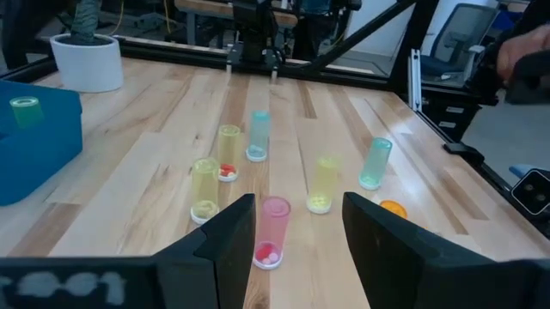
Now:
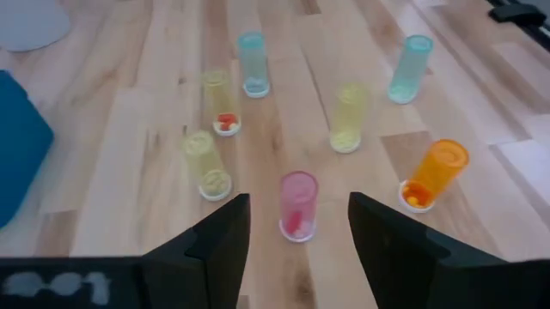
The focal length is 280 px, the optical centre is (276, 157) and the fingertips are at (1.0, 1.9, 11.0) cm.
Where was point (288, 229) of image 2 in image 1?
[258, 256]
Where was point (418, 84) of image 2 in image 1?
[382, 178]
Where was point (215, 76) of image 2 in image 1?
[230, 128]
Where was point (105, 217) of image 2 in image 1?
[103, 216]
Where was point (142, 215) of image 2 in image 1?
[135, 222]
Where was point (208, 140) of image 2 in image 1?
[214, 165]
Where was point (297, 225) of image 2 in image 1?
[266, 255]
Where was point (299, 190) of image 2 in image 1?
[276, 206]
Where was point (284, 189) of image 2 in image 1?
[264, 205]
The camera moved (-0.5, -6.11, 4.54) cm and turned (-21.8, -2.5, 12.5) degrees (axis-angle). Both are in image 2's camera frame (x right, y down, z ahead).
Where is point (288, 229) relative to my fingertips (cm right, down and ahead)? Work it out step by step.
Same point in image 1: (258, 256)
Lens distortion: small
Without the rotation = (258, 256) rotated by (21.8, 2.5, -12.5) degrees = (280, 147)
Disparity in y = 147 - 229 = -82 px
Pixels from centre = 147 - 157 = -10 px
Depth = (focal length * move down - pixels from centre * move ahead) / disparity = (280 * (-6.11) - (-10) * 4.54) / (-82) = (-1710.8 - (-45.4)) / (-82) = -1665.4 / (-82) = 20.3 cm
Right of the camera = (x - centre x) * depth / focal length = (288 - 276) * 20.3 / 280 = 0.9 cm
Down from the camera = (y - centre y) * depth / focal length = (229 - 157) * 20.3 / 280 = 5.2 cm
Offset = (right, down, depth) - fingertips = (0.9, 5.2, 20.3) - (1.0, 1.9, 11.0) = (-0.1, 3.3, 9.3) cm
Between the fingers? no
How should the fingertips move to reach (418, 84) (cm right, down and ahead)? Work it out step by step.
Same point in image 1: (382, 178)
Lens distortion: small
Without the rotation = (382, 178) rotated by (21.8, 2.5, -12.5) degrees = (393, 41)
Disparity in y = 41 - 84 = -43 px
Pixels from centre = 41 - 157 = -116 px
Depth = (focal length * move down - pixels from centre * move ahead) / disparity = (280 * (-6.11) - (-116) * 4.54) / (-43) = (-1710.8 - (-526.64)) / (-43) = -1184.16 / (-43) = 27.5 cm
Right of the camera = (x - centre x) * depth / focal length = (418 - 276) * 27.5 / 280 = 13.9 cm
Down from the camera = (y - centre y) * depth / focal length = (84 - 157) * 27.5 / 280 = -7.2 cm
Offset = (right, down, depth) - fingertips = (13.9, -7.2, 27.5) - (1.0, 1.9, 11.0) = (12.9, -9.1, 16.5) cm
Between the fingers? no
